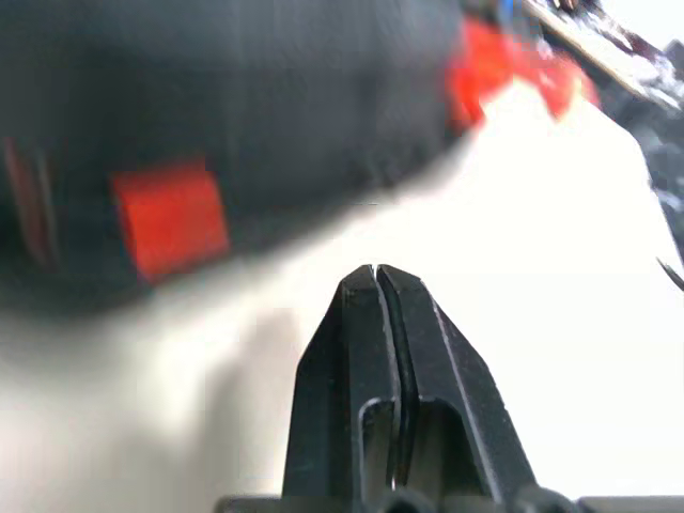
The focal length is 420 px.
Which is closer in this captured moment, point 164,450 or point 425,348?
point 425,348

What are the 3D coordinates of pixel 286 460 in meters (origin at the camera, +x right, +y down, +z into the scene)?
(-0.007, 0.026, 0.054)

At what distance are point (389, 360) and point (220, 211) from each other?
0.185 ft

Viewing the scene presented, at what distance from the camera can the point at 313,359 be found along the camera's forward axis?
6.7 cm

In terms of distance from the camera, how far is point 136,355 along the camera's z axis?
0.101 metres

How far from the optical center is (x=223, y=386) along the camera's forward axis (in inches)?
4.12

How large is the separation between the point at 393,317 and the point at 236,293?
6.2cm

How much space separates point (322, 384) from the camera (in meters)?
0.063

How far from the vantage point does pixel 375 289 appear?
7.9 cm

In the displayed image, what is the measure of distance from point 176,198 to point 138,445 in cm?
5.5

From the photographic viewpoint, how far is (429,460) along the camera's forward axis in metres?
0.061

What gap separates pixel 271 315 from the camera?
12.1 cm

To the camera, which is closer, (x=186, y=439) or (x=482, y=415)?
(x=482, y=415)

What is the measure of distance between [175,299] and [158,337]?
11 millimetres

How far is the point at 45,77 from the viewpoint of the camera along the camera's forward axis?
0.066 meters

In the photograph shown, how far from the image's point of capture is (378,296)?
7.7 cm

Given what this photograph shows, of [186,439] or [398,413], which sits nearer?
[398,413]

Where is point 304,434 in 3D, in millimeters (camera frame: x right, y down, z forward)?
(-5, 24, 57)

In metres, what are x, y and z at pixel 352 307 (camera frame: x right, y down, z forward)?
(0.002, 0.009, 0.074)
